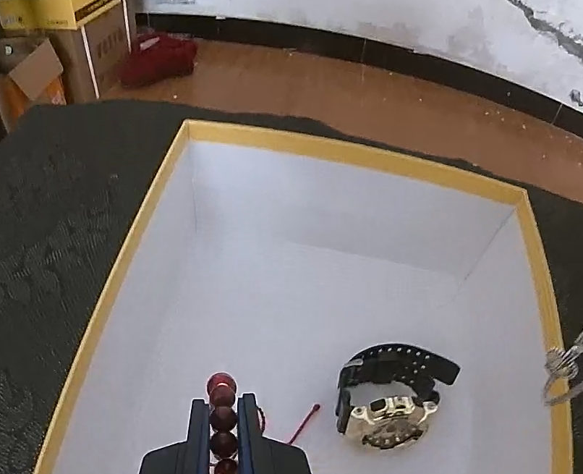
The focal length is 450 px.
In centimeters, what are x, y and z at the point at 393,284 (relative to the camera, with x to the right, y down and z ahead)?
(8.2, 3.6, 34.8)

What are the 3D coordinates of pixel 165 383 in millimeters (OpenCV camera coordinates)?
(-82, 96, 273)

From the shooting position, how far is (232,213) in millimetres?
344

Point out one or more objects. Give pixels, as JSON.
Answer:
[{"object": "dark red bead bracelet", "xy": [221, 446]}, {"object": "thin red cord", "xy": [305, 421]}]

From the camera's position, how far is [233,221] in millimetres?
350

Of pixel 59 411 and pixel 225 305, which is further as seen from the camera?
pixel 225 305

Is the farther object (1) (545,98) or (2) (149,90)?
(1) (545,98)

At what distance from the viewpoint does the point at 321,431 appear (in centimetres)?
26.7

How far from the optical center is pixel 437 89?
1.515 metres

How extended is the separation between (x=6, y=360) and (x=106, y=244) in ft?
0.415

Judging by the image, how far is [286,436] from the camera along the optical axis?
262mm

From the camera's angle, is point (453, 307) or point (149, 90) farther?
point (149, 90)

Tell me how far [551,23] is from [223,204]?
1546mm

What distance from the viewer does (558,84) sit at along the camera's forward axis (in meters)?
1.404

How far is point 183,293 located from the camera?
31.9 cm

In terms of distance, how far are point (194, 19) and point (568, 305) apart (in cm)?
153.9

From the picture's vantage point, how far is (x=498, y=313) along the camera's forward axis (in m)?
0.293

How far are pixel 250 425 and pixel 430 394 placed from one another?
0.627 ft
